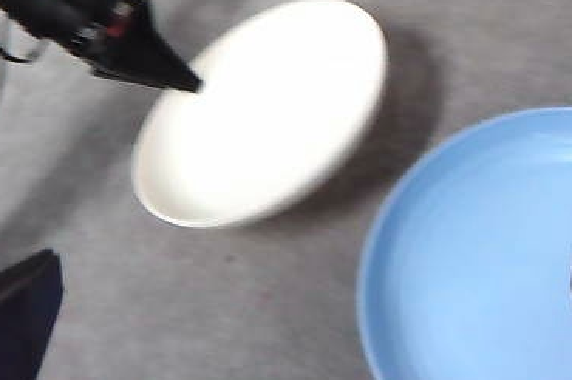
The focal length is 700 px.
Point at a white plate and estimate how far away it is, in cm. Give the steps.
Position in the image: (228, 152)
Edges: (163, 216), (365, 14)
Apparent size = √((365 - 163)² + (216 - 14)²) = 286 px
Actual size ≈ 19.1 cm
Depth = focal length × actual size / apparent size = 700 × 19.1 / 286 = 46.7 cm
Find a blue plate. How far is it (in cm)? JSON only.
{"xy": [475, 343], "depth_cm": 36.0}
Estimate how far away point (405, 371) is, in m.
0.360
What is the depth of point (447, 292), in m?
0.379
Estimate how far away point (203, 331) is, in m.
0.442
